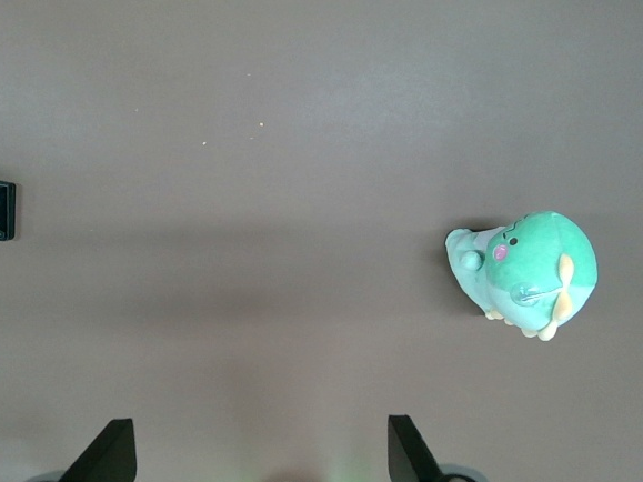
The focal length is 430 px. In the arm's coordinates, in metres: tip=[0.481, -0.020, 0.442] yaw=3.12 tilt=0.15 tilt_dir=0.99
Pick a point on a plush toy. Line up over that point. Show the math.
Plush toy: pixel (528, 271)
Where the gripper would land: (304, 235)
Offset right in the picture ≈ 0.227 m
Offset up in the picture ≈ -0.010 m
Picture right, in the arm's axes = (cos(yaw), sin(yaw)) = (cos(3.12), sin(3.12)) = (-1.000, 0.022)
Picture up, in the arm's axes = (-sin(yaw), cos(yaw)) = (-0.022, -1.000)
Move = offset right · picture right + offset up · picture up = 0.227 · (-1.000, 0.022) + (-0.010) · (-0.022, -1.000) = (-0.227, 0.015) m
New position = tip + move = (0.481, -0.020) + (-0.227, 0.015) = (0.254, -0.005) m
Length of the move = √((-0.227)² + 0.015²) = 0.227 m
Lined up already (within 0.02 m)? 0.227 ≥ 0.02, so no
